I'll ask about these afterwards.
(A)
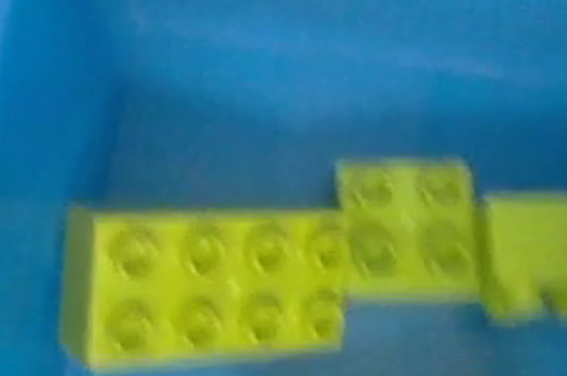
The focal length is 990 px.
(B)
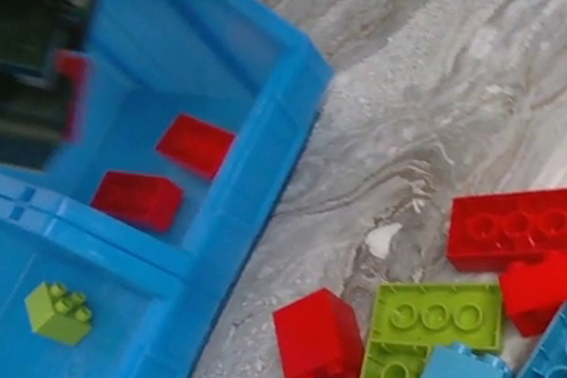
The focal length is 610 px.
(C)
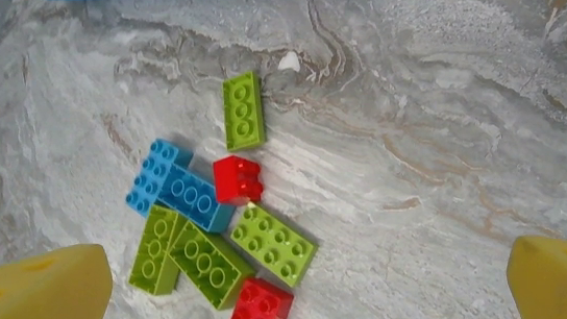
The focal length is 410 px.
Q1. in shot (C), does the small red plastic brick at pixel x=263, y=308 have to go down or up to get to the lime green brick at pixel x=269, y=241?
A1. Up

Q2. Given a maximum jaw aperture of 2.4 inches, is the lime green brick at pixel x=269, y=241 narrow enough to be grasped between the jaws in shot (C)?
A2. Yes

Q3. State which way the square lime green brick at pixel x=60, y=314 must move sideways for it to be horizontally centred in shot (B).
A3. Right

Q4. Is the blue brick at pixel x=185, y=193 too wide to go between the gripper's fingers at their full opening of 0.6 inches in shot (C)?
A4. Yes

